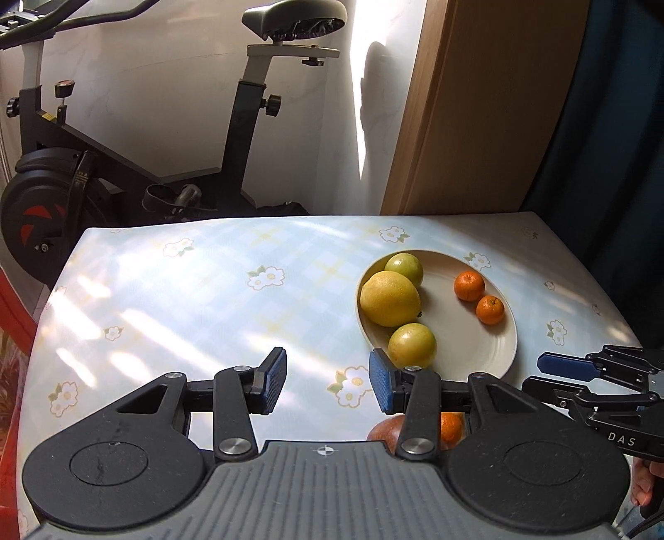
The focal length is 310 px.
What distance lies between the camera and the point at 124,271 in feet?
1.116

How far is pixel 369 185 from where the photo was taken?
64.9 cm

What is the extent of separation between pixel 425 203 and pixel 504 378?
32.8cm

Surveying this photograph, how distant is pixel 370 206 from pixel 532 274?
1.212 feet

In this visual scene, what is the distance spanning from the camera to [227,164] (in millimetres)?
691

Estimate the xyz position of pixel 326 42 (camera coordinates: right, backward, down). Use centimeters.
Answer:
(-0.9, -73.4, -71.1)

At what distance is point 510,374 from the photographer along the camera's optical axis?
0.989 feet

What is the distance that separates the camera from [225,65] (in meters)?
0.728

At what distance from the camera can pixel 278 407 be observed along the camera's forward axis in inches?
10.08

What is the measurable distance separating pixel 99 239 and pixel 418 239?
19.42 inches

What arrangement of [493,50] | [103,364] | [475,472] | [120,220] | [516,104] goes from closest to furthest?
[475,472] → [103,364] → [493,50] → [516,104] → [120,220]

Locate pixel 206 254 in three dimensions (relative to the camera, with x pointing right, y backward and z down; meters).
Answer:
(-0.159, -0.378, -0.031)

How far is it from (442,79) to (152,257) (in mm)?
469

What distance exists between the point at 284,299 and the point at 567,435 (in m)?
0.311

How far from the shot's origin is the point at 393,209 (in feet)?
1.783

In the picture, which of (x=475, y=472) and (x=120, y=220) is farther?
(x=120, y=220)

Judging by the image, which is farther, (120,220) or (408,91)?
(120,220)

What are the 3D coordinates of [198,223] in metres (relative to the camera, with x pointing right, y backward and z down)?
(-0.197, -0.431, -0.083)

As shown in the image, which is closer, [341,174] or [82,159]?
[82,159]

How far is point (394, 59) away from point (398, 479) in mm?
595

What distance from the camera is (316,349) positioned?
30.3 cm

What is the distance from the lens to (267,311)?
32.7cm

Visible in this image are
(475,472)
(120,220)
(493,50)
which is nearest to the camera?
(475,472)
